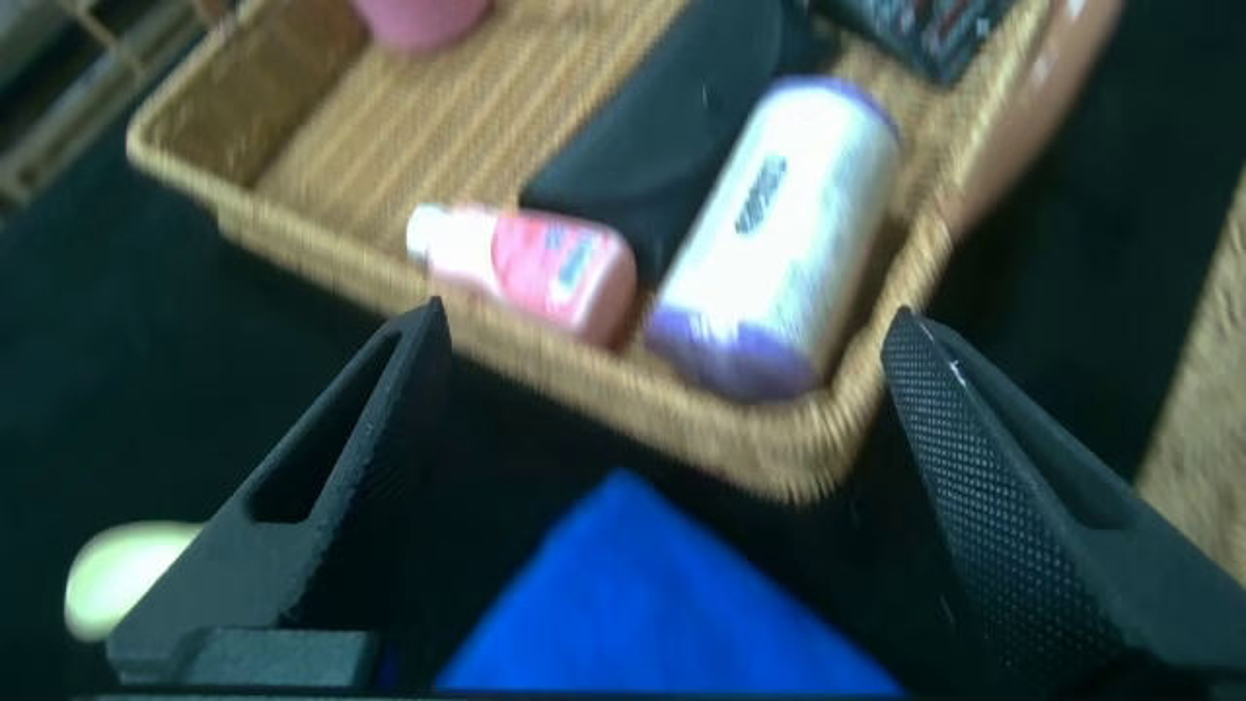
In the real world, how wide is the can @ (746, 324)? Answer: 6.2cm, roughly.
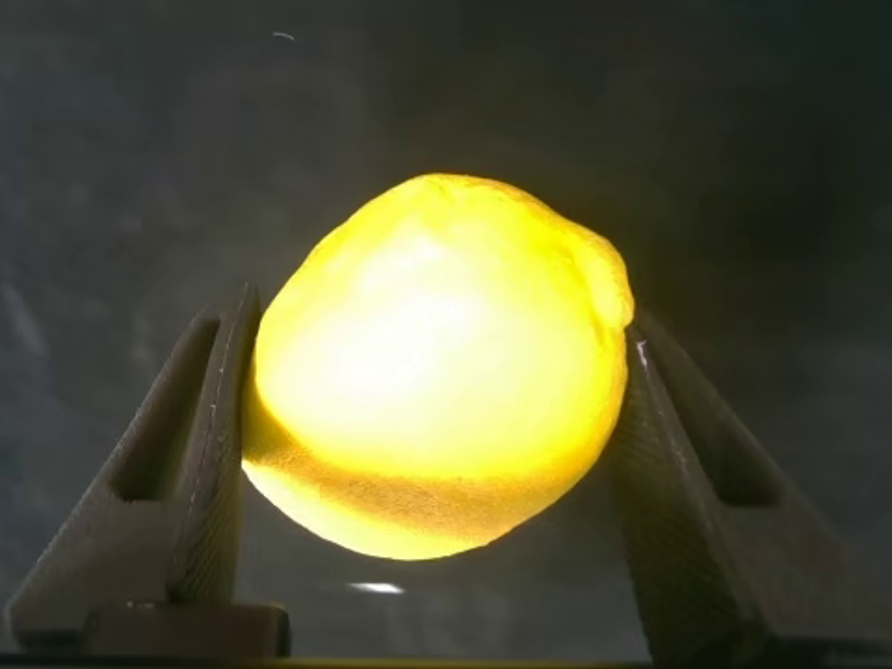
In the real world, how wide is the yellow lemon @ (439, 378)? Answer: 6.5cm, roughly.
